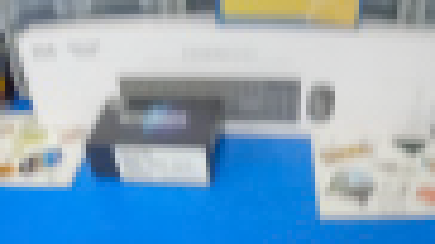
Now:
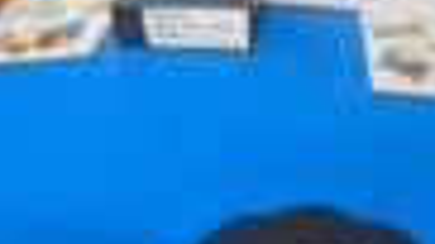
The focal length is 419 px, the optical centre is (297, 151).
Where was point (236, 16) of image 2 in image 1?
[196, 154]
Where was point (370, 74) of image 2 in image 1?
[319, 201]
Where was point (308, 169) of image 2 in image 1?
out of view
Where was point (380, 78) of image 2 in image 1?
[327, 205]
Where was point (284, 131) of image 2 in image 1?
out of view
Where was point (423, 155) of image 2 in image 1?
out of view
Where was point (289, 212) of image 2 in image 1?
out of view
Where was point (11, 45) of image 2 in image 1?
out of view
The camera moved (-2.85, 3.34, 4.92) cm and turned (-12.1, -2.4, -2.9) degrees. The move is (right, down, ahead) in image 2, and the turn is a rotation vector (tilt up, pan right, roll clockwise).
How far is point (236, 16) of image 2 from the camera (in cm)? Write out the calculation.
Match in image 1: (196, 154)
Lens distortion: too large to triangulate
Estimated depth ≈ 37.4 cm
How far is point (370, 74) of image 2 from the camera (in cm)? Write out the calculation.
Match in image 1: (319, 201)
Lens distortion: small
With the camera's turn undone = (319, 201) rotated by (12.1, 2.4, 2.9) degrees = (336, 114)
Parallax in y = 114 - 74 = 40 px
Pixels from centre = 114 - 151 = -37 px
Depth = (focal length * move down - pixels from centre * move ahead) / parallax = (419 * 3.34 - (-37) * 4.92) / 40 = (1399.46 - (-182.04)) / 40 = 1581.5 / 40 = 39.5 cm
